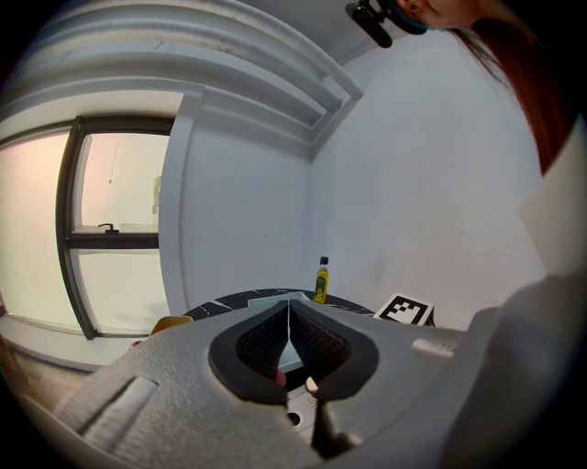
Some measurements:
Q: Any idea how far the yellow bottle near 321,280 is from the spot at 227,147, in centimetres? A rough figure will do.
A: ~94 centimetres
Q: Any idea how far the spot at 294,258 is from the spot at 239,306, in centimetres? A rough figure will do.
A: ~68 centimetres
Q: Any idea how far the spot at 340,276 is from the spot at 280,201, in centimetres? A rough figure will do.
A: ~71 centimetres
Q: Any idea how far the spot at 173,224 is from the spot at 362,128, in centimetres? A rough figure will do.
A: ~132 centimetres
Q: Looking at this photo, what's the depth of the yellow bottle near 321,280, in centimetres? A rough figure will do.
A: ~57 centimetres
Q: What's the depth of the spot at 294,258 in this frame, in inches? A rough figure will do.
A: ~45 inches
